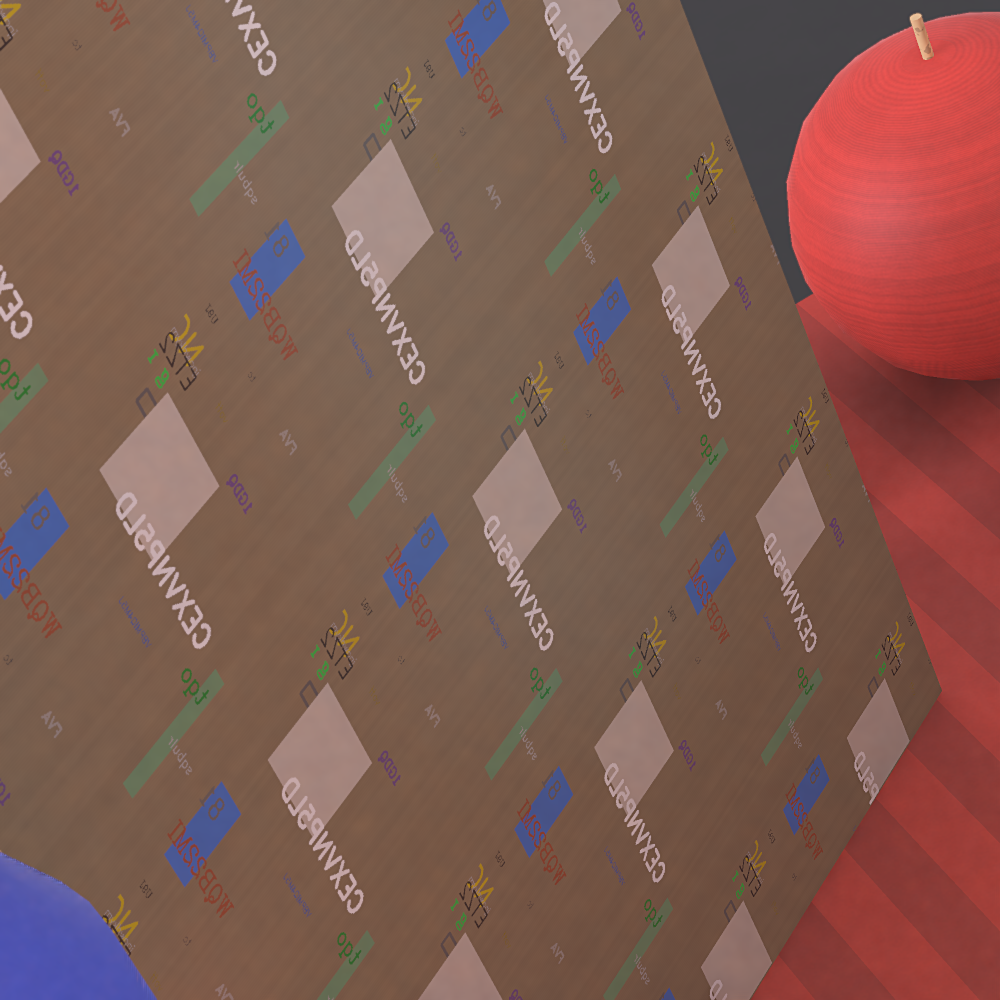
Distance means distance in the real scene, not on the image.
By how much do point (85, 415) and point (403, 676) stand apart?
8.3 cm

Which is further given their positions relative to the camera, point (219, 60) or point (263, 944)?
point (263, 944)

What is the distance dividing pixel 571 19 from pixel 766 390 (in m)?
0.089

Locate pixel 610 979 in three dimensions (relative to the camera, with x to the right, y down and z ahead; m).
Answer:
(0.019, 0.084, 0.523)

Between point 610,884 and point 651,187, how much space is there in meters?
0.120

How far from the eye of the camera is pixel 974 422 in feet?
2.183

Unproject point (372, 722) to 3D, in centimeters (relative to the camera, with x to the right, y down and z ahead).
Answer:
(-2.0, 3.4, 46.4)

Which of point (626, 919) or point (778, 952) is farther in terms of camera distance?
point (778, 952)

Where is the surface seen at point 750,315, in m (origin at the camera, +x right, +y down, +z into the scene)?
(0.045, -0.033, 0.534)

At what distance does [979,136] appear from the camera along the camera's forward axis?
24.56 inches

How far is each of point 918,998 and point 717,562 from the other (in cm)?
8.9

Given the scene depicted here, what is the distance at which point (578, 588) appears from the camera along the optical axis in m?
0.503

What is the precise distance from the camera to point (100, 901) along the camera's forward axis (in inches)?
16.61

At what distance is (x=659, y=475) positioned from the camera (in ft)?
1.698

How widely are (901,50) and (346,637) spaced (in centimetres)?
25.0

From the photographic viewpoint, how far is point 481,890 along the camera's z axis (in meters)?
0.491

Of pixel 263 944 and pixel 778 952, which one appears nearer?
pixel 263 944

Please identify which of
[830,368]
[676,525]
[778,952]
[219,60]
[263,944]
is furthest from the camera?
[830,368]

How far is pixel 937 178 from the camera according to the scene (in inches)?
24.60

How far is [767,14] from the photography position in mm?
2466

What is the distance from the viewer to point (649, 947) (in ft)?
1.745

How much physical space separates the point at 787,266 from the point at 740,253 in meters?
1.669

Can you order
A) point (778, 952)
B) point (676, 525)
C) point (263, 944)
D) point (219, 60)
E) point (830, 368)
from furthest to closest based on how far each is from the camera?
1. point (830, 368)
2. point (778, 952)
3. point (676, 525)
4. point (263, 944)
5. point (219, 60)
